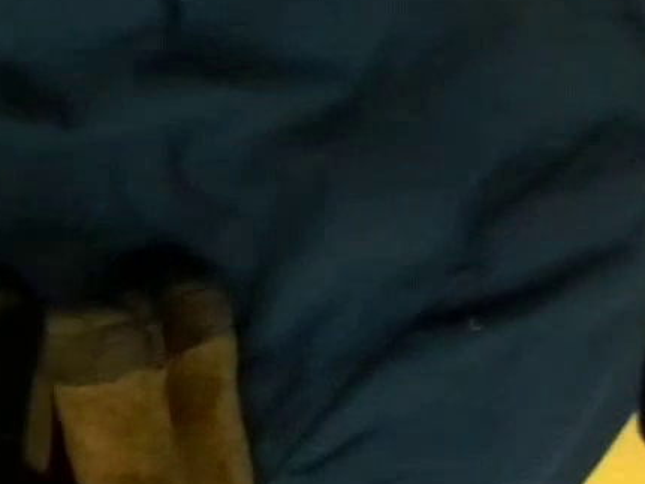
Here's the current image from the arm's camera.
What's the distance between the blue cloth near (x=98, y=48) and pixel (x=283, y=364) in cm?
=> About 9.5 centimetres.
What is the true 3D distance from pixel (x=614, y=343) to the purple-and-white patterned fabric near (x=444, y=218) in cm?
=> Not visible.
